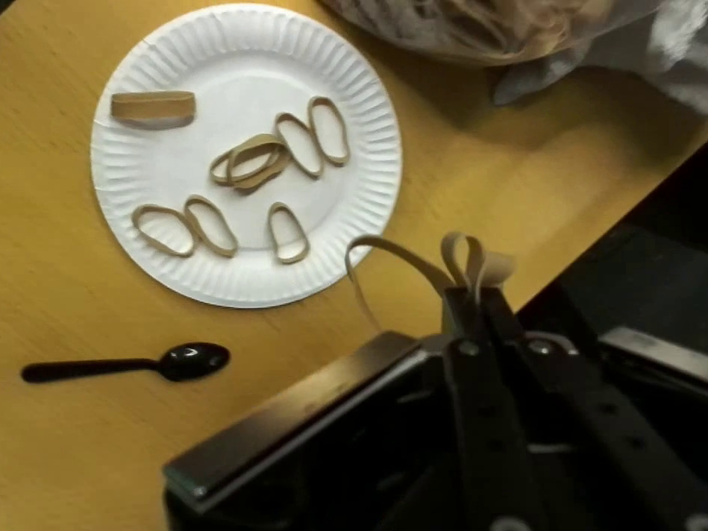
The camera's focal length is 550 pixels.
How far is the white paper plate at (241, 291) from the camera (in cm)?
40.1
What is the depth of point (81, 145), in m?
0.386
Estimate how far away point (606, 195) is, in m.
0.520
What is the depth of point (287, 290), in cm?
45.4
